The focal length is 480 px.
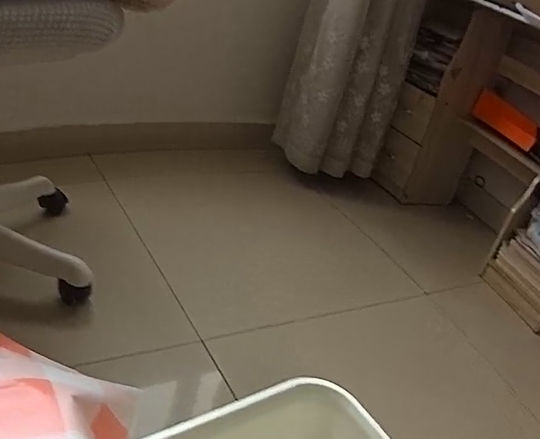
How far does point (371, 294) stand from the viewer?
102.1cm

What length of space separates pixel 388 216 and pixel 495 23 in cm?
74.1

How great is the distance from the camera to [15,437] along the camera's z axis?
0.862 feet

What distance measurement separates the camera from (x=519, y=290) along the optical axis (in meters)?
1.16

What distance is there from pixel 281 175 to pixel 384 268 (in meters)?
0.45

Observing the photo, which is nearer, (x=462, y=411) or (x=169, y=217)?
(x=462, y=411)

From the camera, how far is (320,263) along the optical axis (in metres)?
1.07

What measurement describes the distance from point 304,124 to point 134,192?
515 millimetres

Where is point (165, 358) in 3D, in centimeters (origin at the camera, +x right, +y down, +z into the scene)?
(-16.1, 21.5, 70.8)

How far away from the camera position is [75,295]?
73.7 cm

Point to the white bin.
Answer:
(358,400)

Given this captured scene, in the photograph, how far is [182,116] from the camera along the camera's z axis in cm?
139.3

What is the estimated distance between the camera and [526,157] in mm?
1303

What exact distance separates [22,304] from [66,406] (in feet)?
1.61

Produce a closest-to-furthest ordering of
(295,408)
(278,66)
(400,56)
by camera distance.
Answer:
(295,408) < (400,56) < (278,66)

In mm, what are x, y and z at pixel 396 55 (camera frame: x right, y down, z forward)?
(383, -490, 1313)

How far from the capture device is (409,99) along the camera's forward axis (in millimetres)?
1426

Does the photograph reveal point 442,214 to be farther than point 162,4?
Yes
